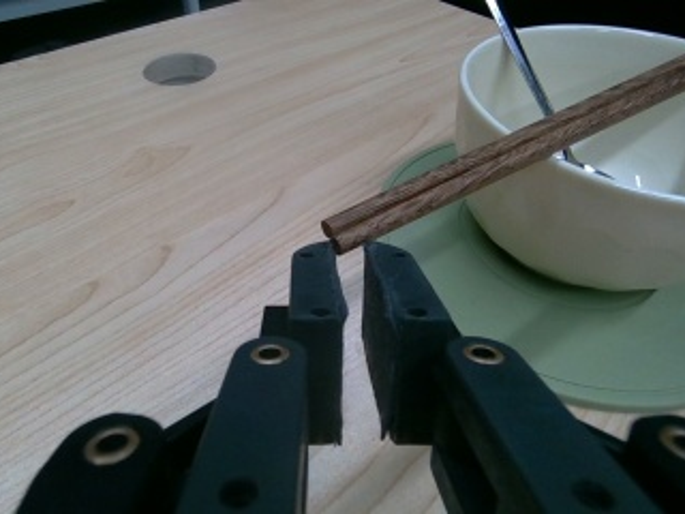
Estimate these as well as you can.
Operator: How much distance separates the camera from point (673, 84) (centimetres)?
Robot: 16.0 centimetres.
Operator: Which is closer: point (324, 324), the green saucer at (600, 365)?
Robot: Point (324, 324) is in front.
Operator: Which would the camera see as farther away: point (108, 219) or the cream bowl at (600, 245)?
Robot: The farther one is point (108, 219).
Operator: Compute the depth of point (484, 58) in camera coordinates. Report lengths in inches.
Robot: Estimated at 7.6 inches.
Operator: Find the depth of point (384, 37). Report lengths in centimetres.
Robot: Estimated at 36.6 centimetres.
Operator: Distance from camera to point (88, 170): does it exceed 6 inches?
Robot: yes
